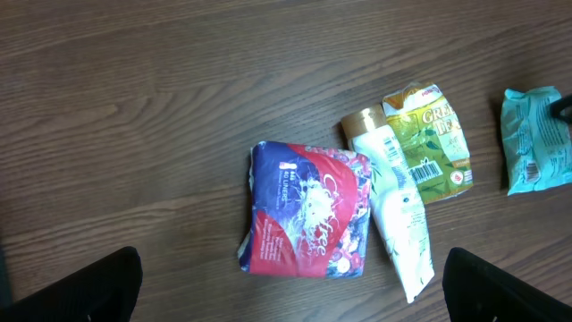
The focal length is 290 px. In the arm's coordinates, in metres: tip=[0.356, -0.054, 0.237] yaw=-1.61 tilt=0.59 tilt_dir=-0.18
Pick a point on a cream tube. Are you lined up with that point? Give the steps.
Cream tube: at (398, 209)
Going straight down, the gripper lands at: (268, 221)
Offset right in the picture ~ 0.141 m
Offset up in the picture ~ 0.011 m
Picture right, in the arm's axes = (cos(yaw), sin(yaw)) = (cos(-1.61), sin(-1.61)) = (-0.039, -0.999)
Picture up, in the arm's axes = (-sin(yaw), cos(yaw)) = (0.999, -0.039)
Move = offset right * picture right + offset up * picture up = 0.141 * (-0.039, -0.999) + 0.011 * (0.999, -0.039) = (0.005, -0.141) m
Target = tip + move = (0.356, -0.054) + (0.005, -0.141) = (0.361, -0.195) m
Length of the move = sqrt(0.005**2 + (-0.141)**2) = 0.141 m
Lined up (within 0.02 m)? 0.141 >= 0.02, so no
